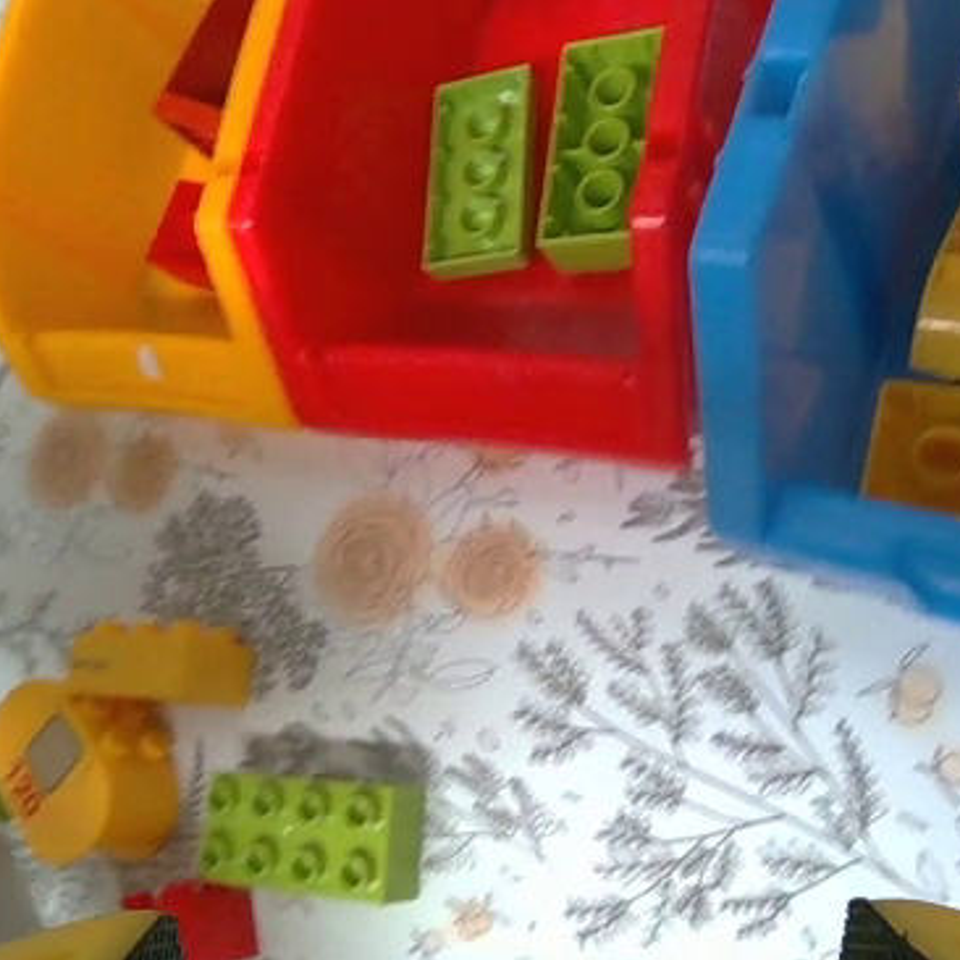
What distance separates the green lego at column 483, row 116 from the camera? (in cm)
Roughly 31.6 cm

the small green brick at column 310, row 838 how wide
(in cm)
Roughly 3.0 cm

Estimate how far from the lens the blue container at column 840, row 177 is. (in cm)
Roughly 19.2 cm

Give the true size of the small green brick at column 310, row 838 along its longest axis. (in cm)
Roughly 6.5 cm

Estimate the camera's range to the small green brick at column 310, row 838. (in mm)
Roughly 284 mm

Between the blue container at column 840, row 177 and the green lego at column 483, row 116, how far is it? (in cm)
Roughly 15.6 cm

